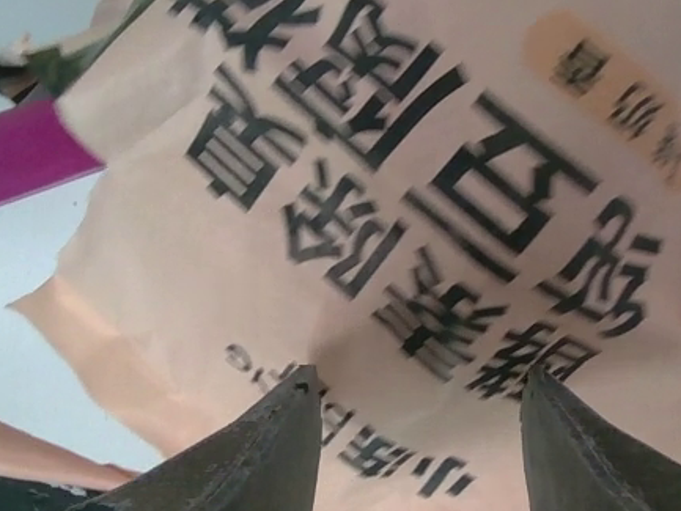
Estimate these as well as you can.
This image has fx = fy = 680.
distance camera to the point at (313, 351): 13.7 centimeters
the point at (419, 297) farther than the point at (252, 459) by: 3.5 centimeters
estimated 3D distance, the point at (650, 153) to the point at (354, 55): 5.5 centimeters
